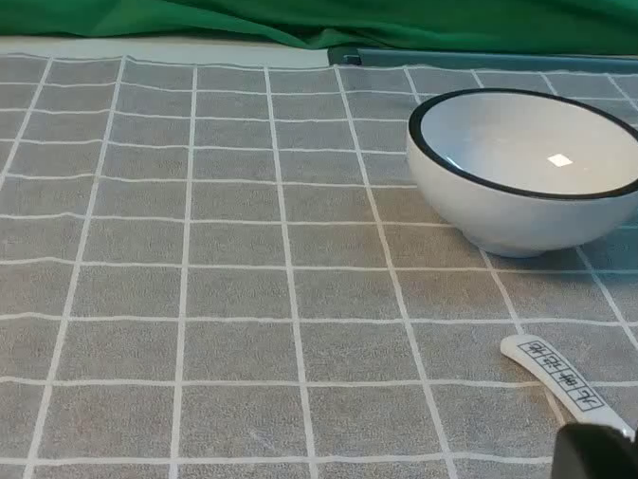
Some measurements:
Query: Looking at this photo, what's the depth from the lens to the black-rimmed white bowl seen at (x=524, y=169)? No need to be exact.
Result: about 43cm
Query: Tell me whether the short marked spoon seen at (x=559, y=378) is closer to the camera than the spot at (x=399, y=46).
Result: yep
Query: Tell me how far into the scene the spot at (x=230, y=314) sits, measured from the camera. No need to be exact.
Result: about 36cm
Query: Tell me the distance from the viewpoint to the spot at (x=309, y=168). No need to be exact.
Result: about 47cm
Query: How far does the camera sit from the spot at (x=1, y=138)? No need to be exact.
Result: about 47cm
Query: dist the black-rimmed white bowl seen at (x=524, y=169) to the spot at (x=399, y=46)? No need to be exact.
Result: about 22cm
